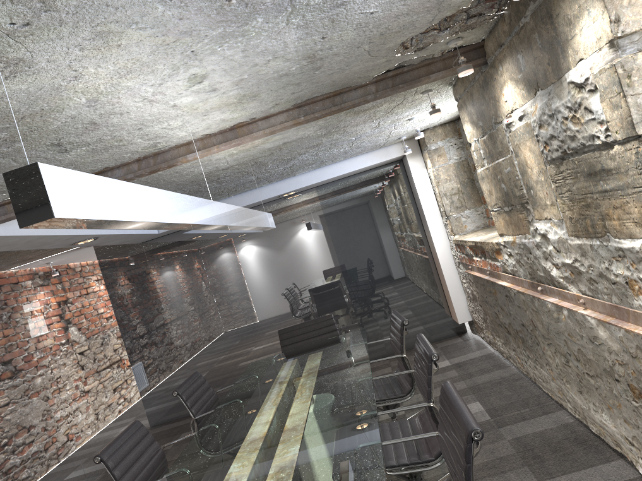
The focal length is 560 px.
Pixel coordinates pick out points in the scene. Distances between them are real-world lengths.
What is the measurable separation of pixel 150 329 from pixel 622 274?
5.28 meters

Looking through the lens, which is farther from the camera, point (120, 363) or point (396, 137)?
point (120, 363)

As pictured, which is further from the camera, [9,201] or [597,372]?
[9,201]

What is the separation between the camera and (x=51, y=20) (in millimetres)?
1383

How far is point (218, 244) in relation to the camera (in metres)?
6.24

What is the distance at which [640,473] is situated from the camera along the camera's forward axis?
2514 millimetres

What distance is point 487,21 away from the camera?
2540 mm

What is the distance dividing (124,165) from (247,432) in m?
1.55

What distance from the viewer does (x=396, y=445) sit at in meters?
2.54

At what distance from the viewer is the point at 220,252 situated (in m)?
6.24

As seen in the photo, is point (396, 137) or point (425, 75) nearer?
point (425, 75)

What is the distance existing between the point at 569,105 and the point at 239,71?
1246 mm

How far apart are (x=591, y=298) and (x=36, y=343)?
14.2ft

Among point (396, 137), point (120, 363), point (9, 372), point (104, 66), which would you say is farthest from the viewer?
point (120, 363)

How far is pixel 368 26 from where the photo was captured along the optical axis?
6.96 ft

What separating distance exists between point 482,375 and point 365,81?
8.90 feet

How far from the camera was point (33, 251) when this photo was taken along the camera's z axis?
5.12 meters

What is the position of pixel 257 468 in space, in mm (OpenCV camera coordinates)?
(-230, 831, 2042)

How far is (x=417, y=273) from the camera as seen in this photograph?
610 centimetres

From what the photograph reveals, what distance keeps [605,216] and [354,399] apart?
4.20 feet

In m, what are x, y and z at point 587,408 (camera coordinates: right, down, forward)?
(1.40, 0.88, 2.94)

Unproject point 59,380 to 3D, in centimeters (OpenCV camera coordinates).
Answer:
(-229, 123, 489)

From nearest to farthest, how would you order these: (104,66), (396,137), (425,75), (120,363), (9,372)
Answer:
(104,66) < (425,75) < (9,372) < (396,137) < (120,363)
